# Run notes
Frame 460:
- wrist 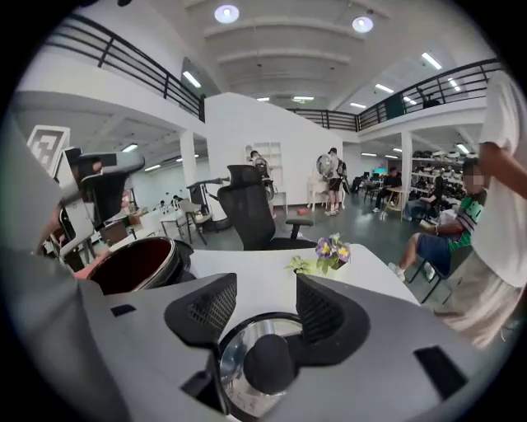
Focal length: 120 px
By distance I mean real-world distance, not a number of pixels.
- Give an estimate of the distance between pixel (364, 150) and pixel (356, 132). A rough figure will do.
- I get 1.4 m.
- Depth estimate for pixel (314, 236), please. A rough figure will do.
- It's 2.1 m away.
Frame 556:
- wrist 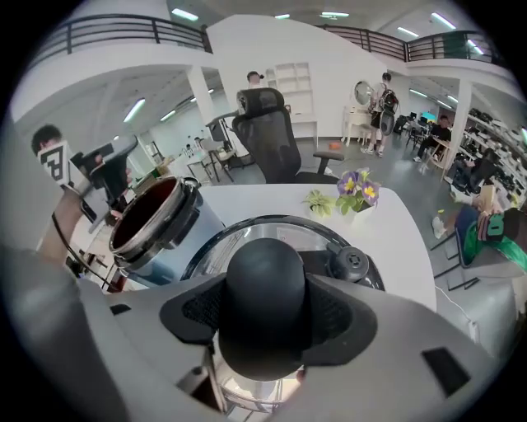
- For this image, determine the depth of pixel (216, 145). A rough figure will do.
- 2.0 m or so.
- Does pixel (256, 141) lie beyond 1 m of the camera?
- nope
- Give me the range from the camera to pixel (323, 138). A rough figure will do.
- It's about 2.9 m away.
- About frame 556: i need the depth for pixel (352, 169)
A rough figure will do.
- Roughly 1.9 m from the viewpoint.
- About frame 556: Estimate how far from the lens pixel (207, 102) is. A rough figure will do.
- Depth: 2.0 m.
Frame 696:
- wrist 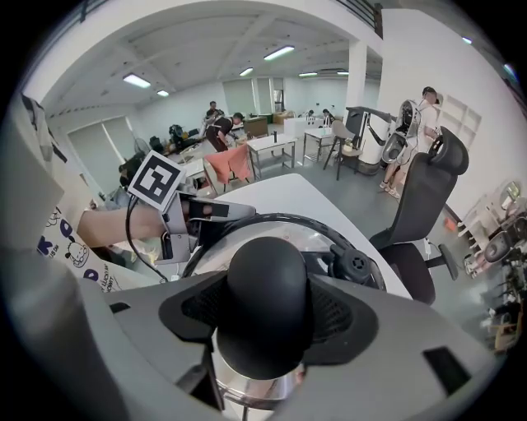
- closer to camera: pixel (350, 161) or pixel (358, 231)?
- pixel (358, 231)
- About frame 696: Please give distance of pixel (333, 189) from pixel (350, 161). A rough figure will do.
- I'd say 0.8 m.
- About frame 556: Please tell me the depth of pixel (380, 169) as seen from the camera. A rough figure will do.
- Somewhere near 1.7 m.
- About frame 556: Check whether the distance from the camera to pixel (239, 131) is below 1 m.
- yep
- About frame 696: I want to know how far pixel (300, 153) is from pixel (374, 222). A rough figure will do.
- About 2.0 m apart.
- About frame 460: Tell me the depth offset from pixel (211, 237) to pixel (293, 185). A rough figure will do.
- Just about 1.2 m.
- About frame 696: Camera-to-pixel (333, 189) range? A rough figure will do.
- Estimated at 1.7 m.
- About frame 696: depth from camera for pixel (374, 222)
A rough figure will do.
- Close to 1.3 m.
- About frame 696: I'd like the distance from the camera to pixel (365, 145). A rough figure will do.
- Close to 1.5 m.
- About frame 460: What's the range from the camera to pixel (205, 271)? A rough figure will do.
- The depth is 0.4 m.
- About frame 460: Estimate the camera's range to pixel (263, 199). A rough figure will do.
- Depth: 1.1 m.
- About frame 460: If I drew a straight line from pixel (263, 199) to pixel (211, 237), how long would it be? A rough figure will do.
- Around 1.7 m.
